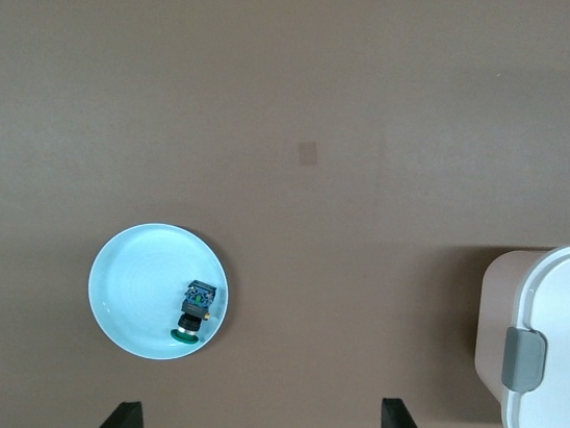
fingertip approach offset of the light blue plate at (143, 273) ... 38.2 centimeters
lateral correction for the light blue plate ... left 19.0 centimeters
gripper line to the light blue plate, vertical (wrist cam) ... up 0.3 centimeters
